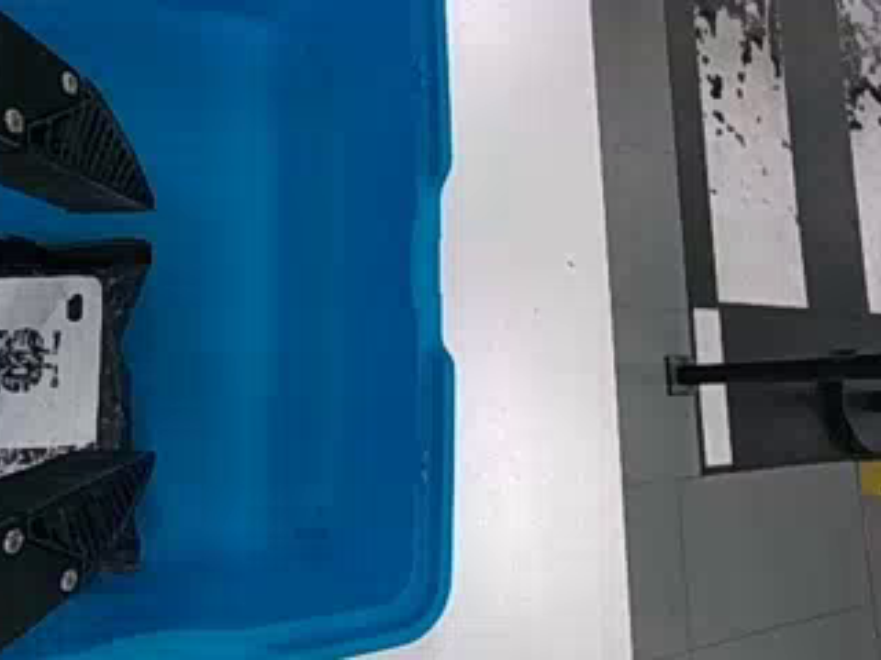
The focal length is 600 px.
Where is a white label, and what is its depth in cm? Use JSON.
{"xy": [20, 389], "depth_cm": 22.3}
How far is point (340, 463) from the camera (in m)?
0.299
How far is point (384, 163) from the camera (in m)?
0.294
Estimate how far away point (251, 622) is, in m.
0.223
